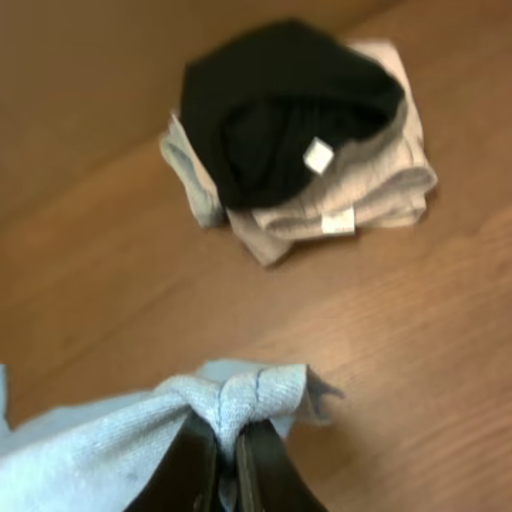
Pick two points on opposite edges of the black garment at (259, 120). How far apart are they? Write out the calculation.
Actual span ≈ 21.3 cm
Opposite edges: (197, 154), (371, 60)
Apparent span = sqrt((371 - 197)^2 + (154 - 60)^2) = 198 px
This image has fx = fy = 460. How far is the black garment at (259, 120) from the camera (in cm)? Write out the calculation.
Depth = focal length * actual span / apparent span = 460 * 21.3 / 198 = 49.5 cm
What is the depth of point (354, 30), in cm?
70.3
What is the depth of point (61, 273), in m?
0.677
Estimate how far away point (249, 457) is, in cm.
6.7
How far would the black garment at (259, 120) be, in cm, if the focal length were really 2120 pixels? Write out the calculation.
Depth = focal length * actual span / apparent span = 2120 * 21.3 / 198 = 228.1 cm
